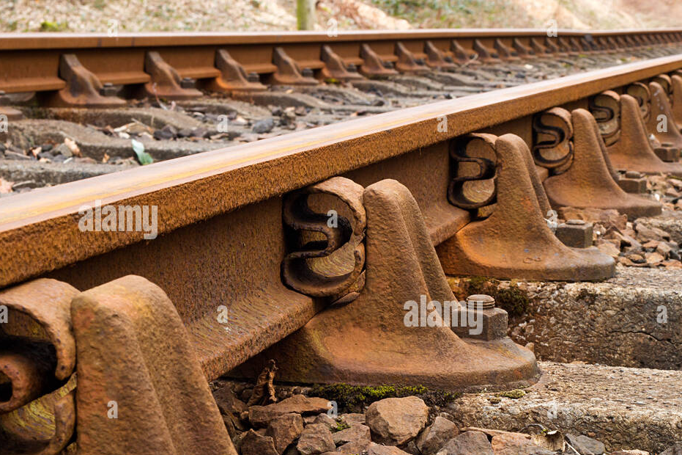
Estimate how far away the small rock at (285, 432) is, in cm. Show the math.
Endpoints: (301, 416), (274, 445)
True size ≈ 9.4 cm
Size in pixels = √((301 − 274)² + (445 − 416)²) = 40 px
Focal length ≈ 1150 px
Depth = focal length × true size ÷ size in pixels = 1150 × 9.4 ÷ 40 = 270.2 cm
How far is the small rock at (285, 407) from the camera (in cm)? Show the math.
Endpoints: (248, 421), (328, 401)
True size ≈ 20.6 cm
Size in pixels = √((328 − 248)² + (421 − 401)²) = 82 px
Depth = focal length × true size ÷ size in pixels = 1150 × 20.6 ÷ 82 = 288.9 cm
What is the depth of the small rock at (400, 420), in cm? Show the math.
Endpoints: (365, 420), (427, 420)
True size ≈ 15.2 cm
Size in pixels = 427 − 365 = 62 px
Depth = focal length × true size ÷ size in pixels = 1150 × 15.2 ÷ 62 = 281.9 cm
